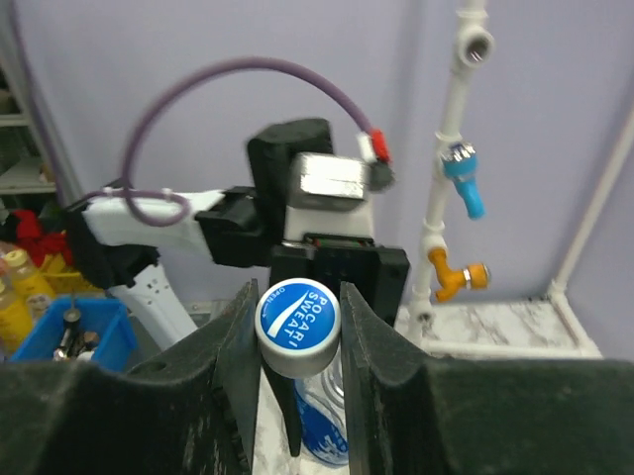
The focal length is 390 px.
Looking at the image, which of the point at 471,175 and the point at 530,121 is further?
the point at 530,121

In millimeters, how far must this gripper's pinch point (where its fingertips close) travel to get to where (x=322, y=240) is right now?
108

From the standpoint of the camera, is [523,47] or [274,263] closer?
[274,263]

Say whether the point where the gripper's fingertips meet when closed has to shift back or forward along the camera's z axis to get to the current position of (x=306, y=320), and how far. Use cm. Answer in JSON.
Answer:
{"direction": "back", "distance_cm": 3.3}

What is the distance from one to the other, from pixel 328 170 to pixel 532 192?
72.4 centimetres

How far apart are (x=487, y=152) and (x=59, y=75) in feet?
2.477

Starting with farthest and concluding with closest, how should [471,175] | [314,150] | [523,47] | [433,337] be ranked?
[433,337], [523,47], [471,175], [314,150]

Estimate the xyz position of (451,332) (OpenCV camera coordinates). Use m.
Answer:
(0.292, 0.206, 0.861)

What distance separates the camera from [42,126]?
636mm

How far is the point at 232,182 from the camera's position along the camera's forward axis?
751 mm

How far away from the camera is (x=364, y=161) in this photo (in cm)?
22.5

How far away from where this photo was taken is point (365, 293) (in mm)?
268

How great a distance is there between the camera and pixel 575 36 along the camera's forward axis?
0.621m

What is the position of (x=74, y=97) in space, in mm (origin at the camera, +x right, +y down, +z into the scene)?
(-409, -238, 640)

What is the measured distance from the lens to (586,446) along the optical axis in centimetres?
3.1

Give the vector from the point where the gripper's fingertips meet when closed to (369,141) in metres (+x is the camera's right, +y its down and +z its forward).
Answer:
(0.036, -0.080, 0.088)

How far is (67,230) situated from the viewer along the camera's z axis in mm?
466

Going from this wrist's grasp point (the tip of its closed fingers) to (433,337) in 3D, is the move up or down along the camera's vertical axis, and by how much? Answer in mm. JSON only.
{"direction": "down", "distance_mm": 195}

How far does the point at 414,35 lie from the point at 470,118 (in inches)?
7.06

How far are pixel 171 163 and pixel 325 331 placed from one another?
704 millimetres

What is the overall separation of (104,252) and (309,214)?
34.7 centimetres

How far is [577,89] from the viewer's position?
2.202 ft

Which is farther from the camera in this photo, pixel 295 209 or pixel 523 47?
pixel 523 47

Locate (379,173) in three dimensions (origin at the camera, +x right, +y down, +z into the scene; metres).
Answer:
(0.035, -0.040, 0.231)

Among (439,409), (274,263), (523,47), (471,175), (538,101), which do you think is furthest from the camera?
(538,101)

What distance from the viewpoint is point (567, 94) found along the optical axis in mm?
676

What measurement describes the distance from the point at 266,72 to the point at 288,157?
40.8 centimetres
